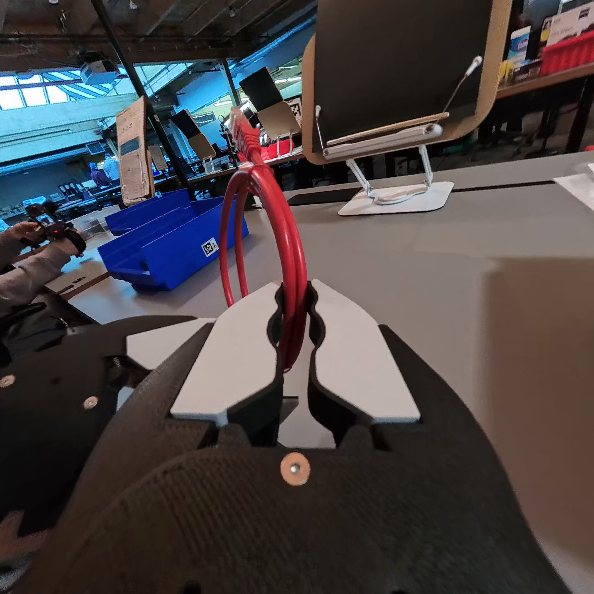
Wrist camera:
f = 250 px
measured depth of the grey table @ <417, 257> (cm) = 36.9
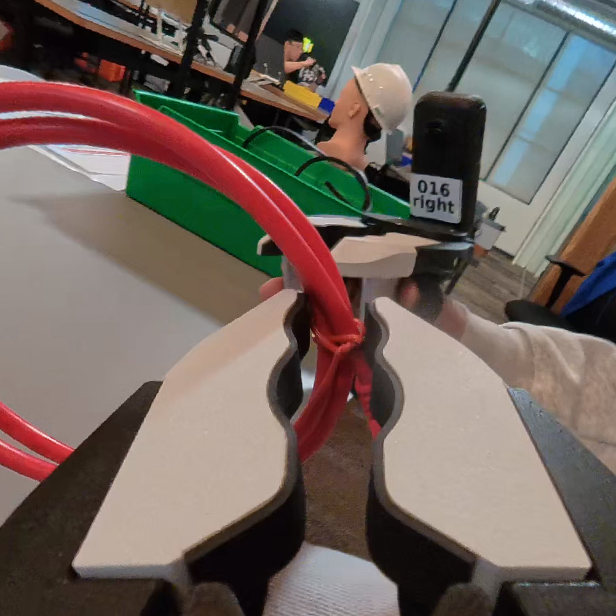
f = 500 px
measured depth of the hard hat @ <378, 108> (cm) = 172.7
